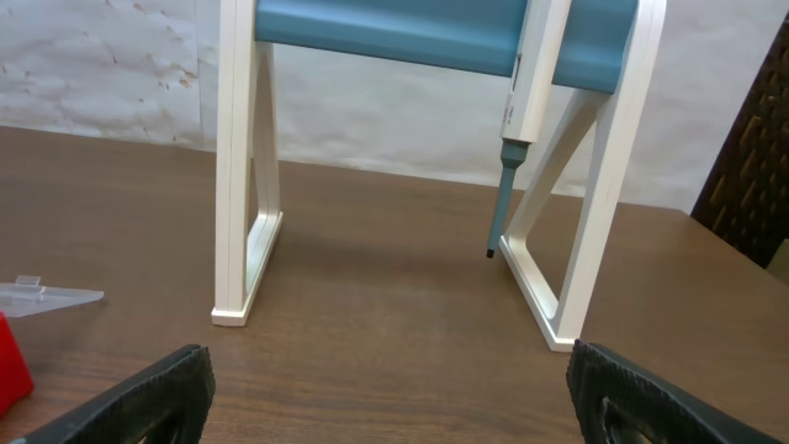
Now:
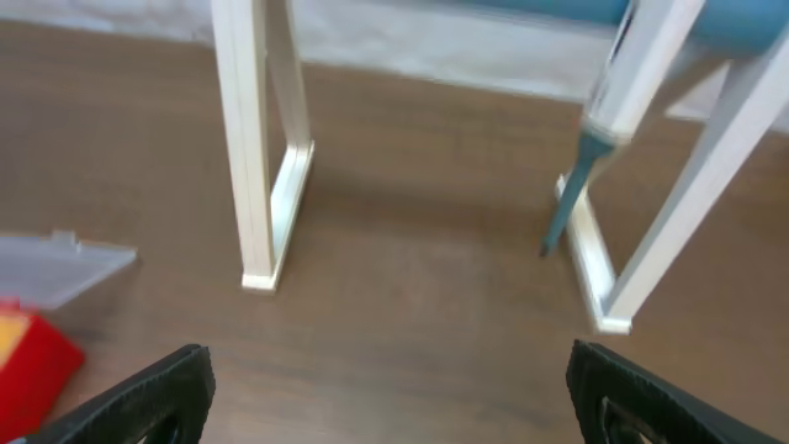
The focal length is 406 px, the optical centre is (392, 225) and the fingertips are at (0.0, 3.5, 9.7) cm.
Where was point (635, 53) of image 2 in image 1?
[527, 79]
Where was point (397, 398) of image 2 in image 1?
[369, 415]
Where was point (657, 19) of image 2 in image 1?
[535, 52]
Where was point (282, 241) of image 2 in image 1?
[252, 283]
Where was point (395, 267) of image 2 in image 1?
[359, 304]
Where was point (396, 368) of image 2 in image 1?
[366, 388]
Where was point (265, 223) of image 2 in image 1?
[241, 257]
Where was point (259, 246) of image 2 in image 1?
[233, 279]
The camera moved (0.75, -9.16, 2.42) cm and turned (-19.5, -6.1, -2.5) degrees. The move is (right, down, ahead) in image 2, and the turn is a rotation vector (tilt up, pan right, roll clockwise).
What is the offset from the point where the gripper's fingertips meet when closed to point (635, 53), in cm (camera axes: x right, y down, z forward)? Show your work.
Match in image 1: (527, 79)
Lens distortion: small
With the camera's turn undone = (527, 79) rotated by (19.5, 6.1, 2.5) degrees = (625, -111)
Disparity in y = -111 − 53 = -164 px
Pixels from centre = -111 − 225 = -336 px
Depth = (focal length × move down − pixels from centre × move ahead) ÷ disparity = (406 × (-9.16) − (-336) × 2.42) ÷ (-164) = (-3718.96 − (-813.12)) ÷ (-164) = -2905.84 ÷ (-164) = 17.7 cm
Right of the camera = (x − centre x) × depth ÷ focal length = (635 − 392) × 17.7 ÷ 406 = 10.6 cm
Down from the camera = (y − centre y) × depth ÷ focal length = (53 − 225) × 17.7 ÷ 406 = -7.5 cm
From the fingertips = (right, down, depth) − fingertips = (10.6, -7.5, 17.7) − (0.0, 3.5, 9.7) = (10.6, -11.0, 8.0) cm
Between the fingers? no
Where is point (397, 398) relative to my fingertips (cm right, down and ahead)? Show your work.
Match in image 1: (369, 415)
Lens distortion: small
With the camera's turn undone = (369, 415) rotated by (19.5, 6.1, 2.5) degrees = (408, 264)
Disparity in y = 264 − 398 = -134 px
Pixels from centre = 264 − 225 = 39 px
Depth = (focal length × move down − pixels from centre × move ahead) ÷ disparity = (406 × (-9.16) − 39 × 2.42) ÷ (-134) = (-3718.96 − 94.38) ÷ (-134) = -3813.34 ÷ (-134) = 28.5 cm
Right of the camera = (x − centre x) × depth ÷ focal length = (397 − 392) × 28.5 ÷ 406 = 0.4 cm
Down from the camera = (y − centre y) × depth ÷ focal length = (398 − 225) × 28.5 ÷ 406 = 12.1 cm
From the fingertips = (right, down, depth) − fingertips = (0.4, 12.1, 28.5) − (0.0, 3.5, 9.7) = (0.4, 8.6, 18.8) cm
Between the fingers? no
